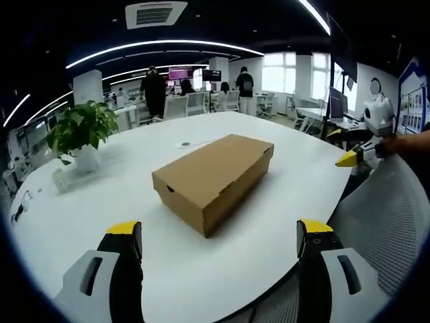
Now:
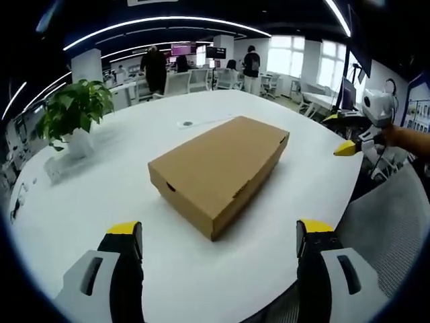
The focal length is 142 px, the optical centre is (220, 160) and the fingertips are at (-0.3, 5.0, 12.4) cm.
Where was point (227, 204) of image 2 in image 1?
[215, 198]
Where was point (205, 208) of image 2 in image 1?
[197, 202]
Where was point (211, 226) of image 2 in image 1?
[202, 217]
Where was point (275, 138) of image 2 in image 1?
[260, 149]
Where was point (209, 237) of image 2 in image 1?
[203, 233]
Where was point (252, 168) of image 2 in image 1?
[238, 172]
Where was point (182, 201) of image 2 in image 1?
[178, 200]
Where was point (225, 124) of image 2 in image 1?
[217, 141]
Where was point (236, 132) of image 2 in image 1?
[227, 147]
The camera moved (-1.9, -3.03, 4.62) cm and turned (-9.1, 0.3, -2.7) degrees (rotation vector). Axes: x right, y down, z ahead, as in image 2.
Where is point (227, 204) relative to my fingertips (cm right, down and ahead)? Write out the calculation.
In image 1: (215, 198)
Lens distortion: small
With the camera's turn undone = (215, 198) rotated by (9.1, -0.3, 2.7) degrees = (213, 174)
Shift in y = 174 − 204 = -30 px
Pixels from centre = 174 − 160 = 14 px
Depth = (focal length × move down − pixels from centre × move ahead) / shift = (142 × (-3.03) − 14 × 4.62) / (-30) = (-430.26 − 64.68) / (-30) = -494.94 / (-30) = 16.5 cm
Right of the camera ≈ 0.9 cm
Down from the camera ≈ 5.3 cm
From the fingertips = (right, down, depth) − fingertips = (0.9, 5.3, 16.5) − (-0.3, 5.0, 12.4) = (1.2, 0.3, 4.1) cm
Between the fingers? no
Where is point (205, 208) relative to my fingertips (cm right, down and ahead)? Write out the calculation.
In image 1: (197, 202)
Lens distortion: small
With the camera's turn undone = (197, 202) rotated by (9.1, -0.3, 2.7) degrees = (196, 177)
Shift in y = 177 − 208 = -31 px
Pixels from centre = 177 − 160 = 17 px
Depth = (focal length × move down − pixels from centre × move ahead) / shift = (142 × (-3.03) − 17 × 4.62) / (-31) = (-430.26 − 78.54) / (-31) = -508.8 / (-31) = 16.4 cm
Right of the camera ≈ -1.8 cm
Down from the camera ≈ 5.8 cm
From the fingertips = (right, down, depth) − fingertips = (-1.8, 5.8, 16.4) − (-0.3, 5.0, 12.4) = (-1.5, 0.8, 4.0) cm
Between the fingers? no
